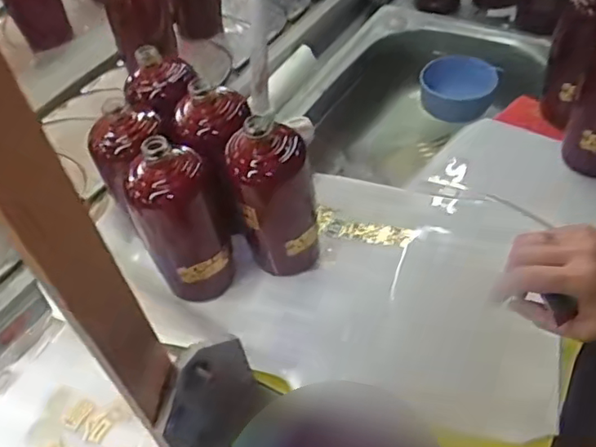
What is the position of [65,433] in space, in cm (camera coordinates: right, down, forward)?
(-21.7, 19.6, 55.7)

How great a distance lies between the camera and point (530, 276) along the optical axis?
0.466 metres

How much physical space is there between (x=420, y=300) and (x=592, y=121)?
0.970ft

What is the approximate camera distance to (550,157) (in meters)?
0.744

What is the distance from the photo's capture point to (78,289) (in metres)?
0.338

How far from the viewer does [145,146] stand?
1.755 feet

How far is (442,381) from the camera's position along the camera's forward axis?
0.596 m

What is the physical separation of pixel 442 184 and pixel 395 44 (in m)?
0.450

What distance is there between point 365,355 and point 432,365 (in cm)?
6.8

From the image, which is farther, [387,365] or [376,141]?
[376,141]

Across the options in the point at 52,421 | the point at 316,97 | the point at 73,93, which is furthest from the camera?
the point at 316,97

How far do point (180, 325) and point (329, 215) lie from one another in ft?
0.721

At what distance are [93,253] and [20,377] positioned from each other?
34.7 cm

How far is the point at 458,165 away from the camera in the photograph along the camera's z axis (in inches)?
29.64

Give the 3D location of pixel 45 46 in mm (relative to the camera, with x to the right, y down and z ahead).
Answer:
(-430, -300, 1014)

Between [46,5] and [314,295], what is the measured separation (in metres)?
0.691

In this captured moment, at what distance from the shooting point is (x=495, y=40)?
1.037 m

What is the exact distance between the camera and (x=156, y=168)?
1.751 ft

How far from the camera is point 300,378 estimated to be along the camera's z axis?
0.611m

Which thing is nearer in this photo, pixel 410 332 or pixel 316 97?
pixel 410 332

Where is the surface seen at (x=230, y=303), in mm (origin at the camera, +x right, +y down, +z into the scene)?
(-72, 85, 640)

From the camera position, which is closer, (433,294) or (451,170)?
(433,294)

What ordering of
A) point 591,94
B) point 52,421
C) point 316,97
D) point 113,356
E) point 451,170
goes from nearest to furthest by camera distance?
point 113,356 → point 52,421 → point 591,94 → point 451,170 → point 316,97
